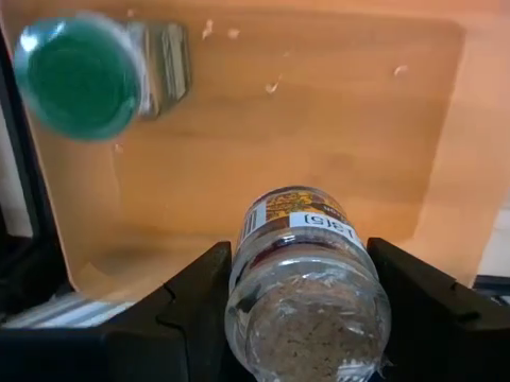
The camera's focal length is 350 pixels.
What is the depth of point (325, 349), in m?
0.072
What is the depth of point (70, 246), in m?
0.216
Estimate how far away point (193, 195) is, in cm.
26.3
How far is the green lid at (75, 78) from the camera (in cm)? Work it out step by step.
Real span ~ 4.3 cm
Edge pixels: (16, 78), (140, 78)
Span in pixels = 140 - 16 = 124 px
Distance = focal length * real span / span in pixels = 350 * 4.3 / 124 = 12.1 cm
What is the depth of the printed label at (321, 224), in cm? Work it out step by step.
Real span ~ 1.9 cm
Edge pixels: (290, 215), (356, 235)
Span in pixels = sqrt((356 - 290)**2 + (235 - 215)**2) = 69 px
Distance = focal length * real span / span in pixels = 350 * 1.9 / 69 = 9.6 cm
